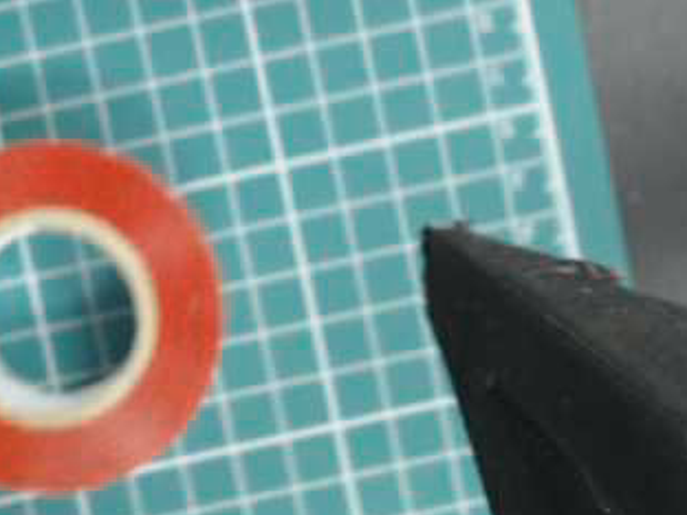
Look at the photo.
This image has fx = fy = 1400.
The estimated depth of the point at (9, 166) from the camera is 24 cm.
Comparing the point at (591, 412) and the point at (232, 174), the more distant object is the point at (232, 174).
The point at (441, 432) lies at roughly 27 cm from the camera.
